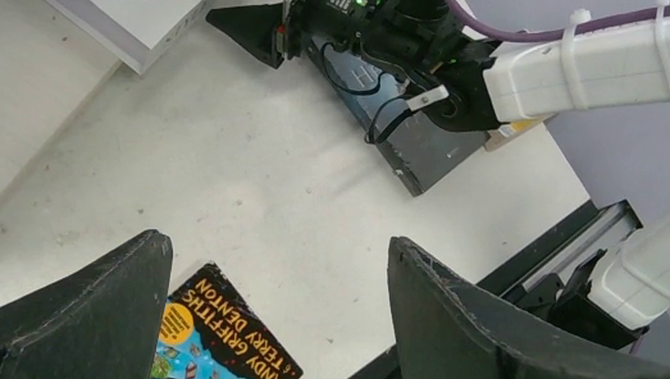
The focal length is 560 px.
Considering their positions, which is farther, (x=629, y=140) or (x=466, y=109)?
(x=629, y=140)

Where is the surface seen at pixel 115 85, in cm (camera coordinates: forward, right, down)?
(51.1, -20.8, -9.9)

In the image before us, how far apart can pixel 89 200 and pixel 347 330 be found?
0.268m

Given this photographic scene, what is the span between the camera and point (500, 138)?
2.334ft

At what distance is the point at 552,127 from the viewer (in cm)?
85.8

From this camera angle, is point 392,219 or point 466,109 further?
point 392,219

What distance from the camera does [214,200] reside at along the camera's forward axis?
20.46 inches

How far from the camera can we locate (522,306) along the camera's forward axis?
0.636 m

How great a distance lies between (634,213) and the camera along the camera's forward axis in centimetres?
81.9

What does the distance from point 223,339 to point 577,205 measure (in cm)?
53.7

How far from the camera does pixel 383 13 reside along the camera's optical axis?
0.455 m

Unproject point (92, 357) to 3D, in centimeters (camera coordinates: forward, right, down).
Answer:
(9.2, -4.2, 2.9)

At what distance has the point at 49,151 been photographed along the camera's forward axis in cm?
45.9

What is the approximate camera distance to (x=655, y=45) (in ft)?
1.187

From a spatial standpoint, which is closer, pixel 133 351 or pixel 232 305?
pixel 133 351

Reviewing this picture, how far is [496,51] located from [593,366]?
16.31 inches

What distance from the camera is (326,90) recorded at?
0.633 metres

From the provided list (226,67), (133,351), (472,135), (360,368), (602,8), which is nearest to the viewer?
(133,351)

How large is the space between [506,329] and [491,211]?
2.059 feet

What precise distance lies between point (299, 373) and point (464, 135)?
1.166 ft

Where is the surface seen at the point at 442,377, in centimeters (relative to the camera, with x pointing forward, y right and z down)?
(9.5, 1.8, 3.1)

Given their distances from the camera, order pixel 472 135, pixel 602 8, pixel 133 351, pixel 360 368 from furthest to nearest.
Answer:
pixel 602 8
pixel 472 135
pixel 360 368
pixel 133 351

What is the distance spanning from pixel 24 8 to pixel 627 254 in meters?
0.534
